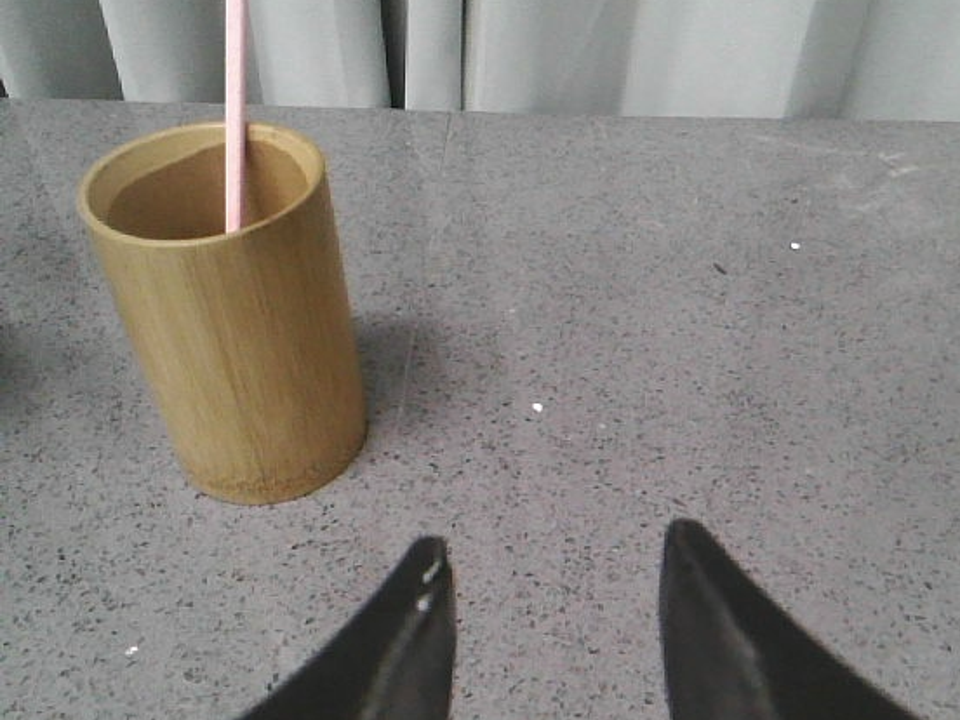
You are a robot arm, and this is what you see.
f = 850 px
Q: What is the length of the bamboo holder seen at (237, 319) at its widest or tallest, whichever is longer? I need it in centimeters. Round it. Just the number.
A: 15
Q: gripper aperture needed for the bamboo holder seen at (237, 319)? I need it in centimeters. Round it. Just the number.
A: 7
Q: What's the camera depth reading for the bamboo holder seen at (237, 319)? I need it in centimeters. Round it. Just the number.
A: 28
